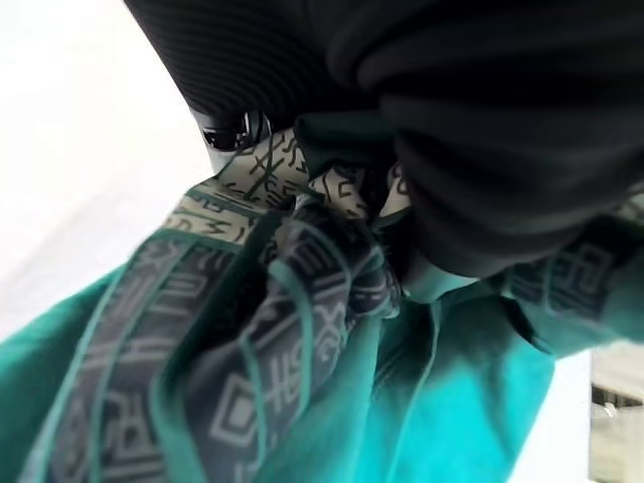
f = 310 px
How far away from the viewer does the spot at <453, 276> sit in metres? 0.080 meters
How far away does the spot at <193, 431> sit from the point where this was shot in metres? 0.054 meters
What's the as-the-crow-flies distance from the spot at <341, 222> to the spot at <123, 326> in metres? 0.051 meters
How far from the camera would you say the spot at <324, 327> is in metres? 0.073 meters
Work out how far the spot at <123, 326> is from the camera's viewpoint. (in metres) 0.056 meters
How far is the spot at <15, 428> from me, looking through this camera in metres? 0.057 meters
